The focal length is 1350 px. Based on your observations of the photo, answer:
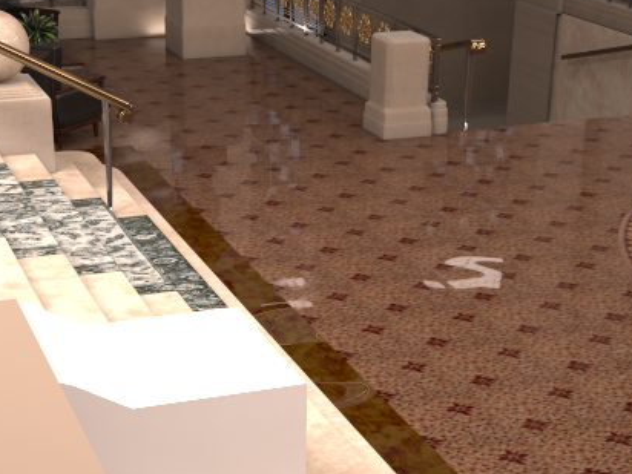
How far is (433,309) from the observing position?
26.0 feet

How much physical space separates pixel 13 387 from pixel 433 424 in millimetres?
2552

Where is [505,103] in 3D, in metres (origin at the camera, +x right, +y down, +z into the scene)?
(3.55, -2.46, 26.05)

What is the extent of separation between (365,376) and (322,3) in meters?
7.64

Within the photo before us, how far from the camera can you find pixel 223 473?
497cm

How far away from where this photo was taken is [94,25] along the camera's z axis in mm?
15504

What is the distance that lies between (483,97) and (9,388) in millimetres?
22102

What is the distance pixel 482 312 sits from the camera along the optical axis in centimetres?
789

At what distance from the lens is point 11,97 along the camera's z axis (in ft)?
30.2

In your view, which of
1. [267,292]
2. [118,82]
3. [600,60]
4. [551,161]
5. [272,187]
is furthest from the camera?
[600,60]

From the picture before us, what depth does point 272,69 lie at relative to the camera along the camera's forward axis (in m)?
14.2

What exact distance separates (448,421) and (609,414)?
0.81m

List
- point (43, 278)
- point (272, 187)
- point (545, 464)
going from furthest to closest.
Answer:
1. point (272, 187)
2. point (43, 278)
3. point (545, 464)

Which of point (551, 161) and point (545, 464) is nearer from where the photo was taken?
point (545, 464)

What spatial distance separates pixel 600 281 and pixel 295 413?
3.88m

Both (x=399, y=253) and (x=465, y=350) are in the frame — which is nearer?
(x=465, y=350)

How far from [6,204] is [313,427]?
8.64ft

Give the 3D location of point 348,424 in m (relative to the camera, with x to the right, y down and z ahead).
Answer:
(0.16, 0.90, 6.47)

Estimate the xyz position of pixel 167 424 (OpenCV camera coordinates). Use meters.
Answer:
(-0.53, 0.67, 4.82)

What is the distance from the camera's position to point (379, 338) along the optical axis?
24.6 ft

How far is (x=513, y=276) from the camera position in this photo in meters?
8.46

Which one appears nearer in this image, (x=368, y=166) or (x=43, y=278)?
(x=43, y=278)

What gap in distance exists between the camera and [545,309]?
7.95 meters
